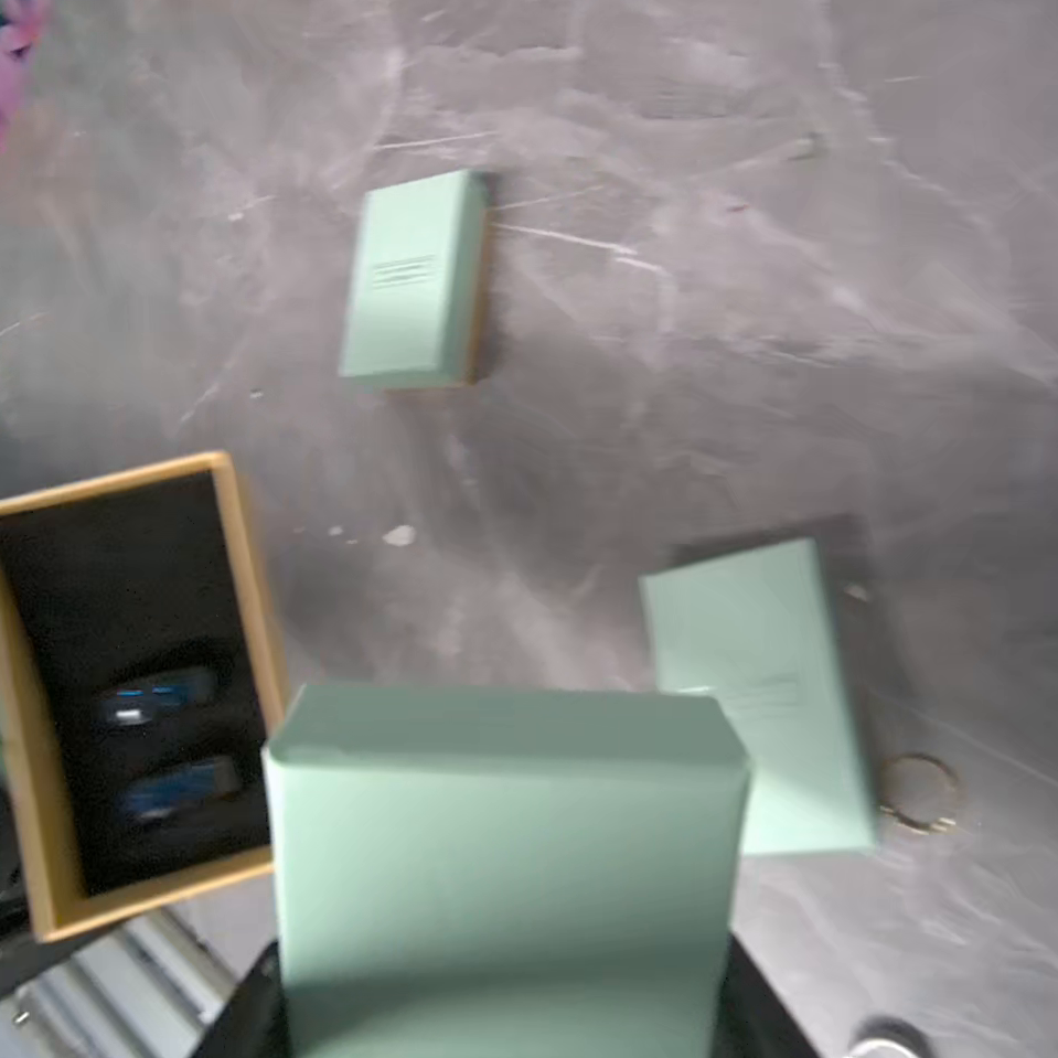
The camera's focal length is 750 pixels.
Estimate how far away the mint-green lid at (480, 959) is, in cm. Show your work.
Physical span ≈ 4.9 cm
Edges: (280, 959), (726, 959)
Span in pixels = 726 − 280 = 446 px
Depth = focal length × physical span / span in pixels = 750 × 4.9 / 446 = 8.2 cm
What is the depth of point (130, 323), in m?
0.441
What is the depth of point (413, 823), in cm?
7.8
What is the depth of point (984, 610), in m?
0.213
